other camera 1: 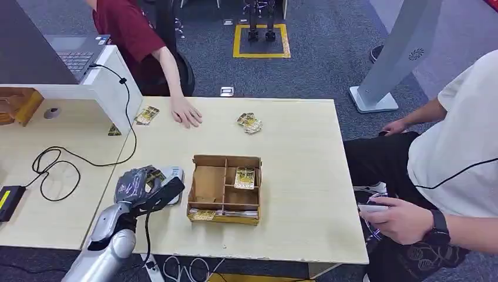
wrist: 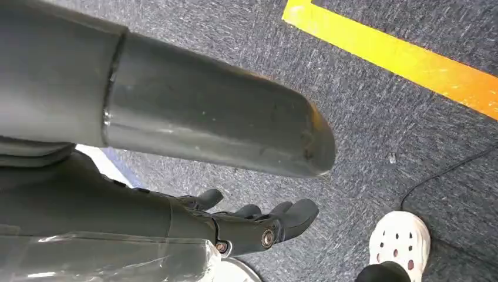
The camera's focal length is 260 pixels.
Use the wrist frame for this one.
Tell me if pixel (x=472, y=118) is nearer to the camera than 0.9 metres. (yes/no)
Yes.
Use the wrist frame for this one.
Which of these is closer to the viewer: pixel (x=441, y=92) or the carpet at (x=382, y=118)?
Pixel (x=441, y=92).
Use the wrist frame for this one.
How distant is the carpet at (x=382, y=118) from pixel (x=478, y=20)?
Around 0.221 metres.
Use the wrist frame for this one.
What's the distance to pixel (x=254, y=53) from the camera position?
Around 0.702 metres.
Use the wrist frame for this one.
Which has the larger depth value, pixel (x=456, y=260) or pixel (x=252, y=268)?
Pixel (x=252, y=268).
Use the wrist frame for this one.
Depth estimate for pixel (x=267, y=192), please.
Around 0.842 metres.
